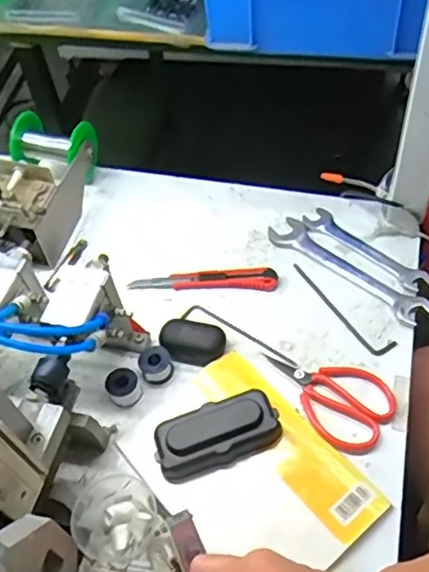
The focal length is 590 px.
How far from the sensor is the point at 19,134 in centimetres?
69.0

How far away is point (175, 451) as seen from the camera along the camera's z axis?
49.4cm

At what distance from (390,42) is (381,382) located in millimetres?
340

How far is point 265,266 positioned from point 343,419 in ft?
0.639

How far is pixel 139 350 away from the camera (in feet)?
1.911

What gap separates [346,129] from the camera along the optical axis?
100.9 centimetres

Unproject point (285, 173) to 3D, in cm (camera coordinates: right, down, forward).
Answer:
(15.2, -23.5, 124.0)

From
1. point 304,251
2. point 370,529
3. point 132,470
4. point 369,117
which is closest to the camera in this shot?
point 370,529

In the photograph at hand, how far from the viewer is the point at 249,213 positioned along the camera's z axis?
68.9cm

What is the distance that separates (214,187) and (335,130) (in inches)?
16.40

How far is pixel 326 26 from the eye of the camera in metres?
0.592

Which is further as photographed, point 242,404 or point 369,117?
point 369,117

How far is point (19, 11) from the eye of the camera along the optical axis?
698 millimetres

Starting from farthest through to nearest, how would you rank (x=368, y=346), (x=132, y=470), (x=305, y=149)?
(x=305, y=149), (x=368, y=346), (x=132, y=470)

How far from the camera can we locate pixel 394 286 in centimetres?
60.7

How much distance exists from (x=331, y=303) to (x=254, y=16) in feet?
0.976

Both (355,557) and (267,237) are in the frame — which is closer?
(355,557)

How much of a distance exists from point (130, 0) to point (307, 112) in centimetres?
46.0

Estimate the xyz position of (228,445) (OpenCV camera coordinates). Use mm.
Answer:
(13, 136, 495)

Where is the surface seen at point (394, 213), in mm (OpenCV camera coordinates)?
(198, -79, 634)

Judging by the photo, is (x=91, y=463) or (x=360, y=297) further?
(x=360, y=297)

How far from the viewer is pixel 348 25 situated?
0.586m

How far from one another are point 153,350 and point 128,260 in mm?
147
